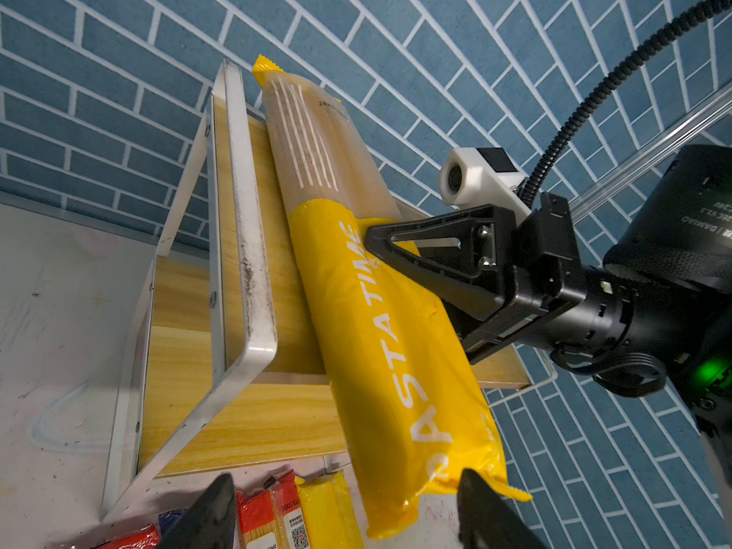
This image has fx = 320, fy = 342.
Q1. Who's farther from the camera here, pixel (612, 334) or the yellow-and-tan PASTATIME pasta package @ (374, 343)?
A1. Pixel (612, 334)

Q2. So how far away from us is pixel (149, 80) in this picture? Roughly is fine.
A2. Around 386 mm

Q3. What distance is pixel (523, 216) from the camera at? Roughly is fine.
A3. Around 187 mm

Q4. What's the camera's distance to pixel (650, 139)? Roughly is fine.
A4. Around 706 mm

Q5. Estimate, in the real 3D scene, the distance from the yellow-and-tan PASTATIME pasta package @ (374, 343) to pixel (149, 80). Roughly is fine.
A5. Around 449 mm

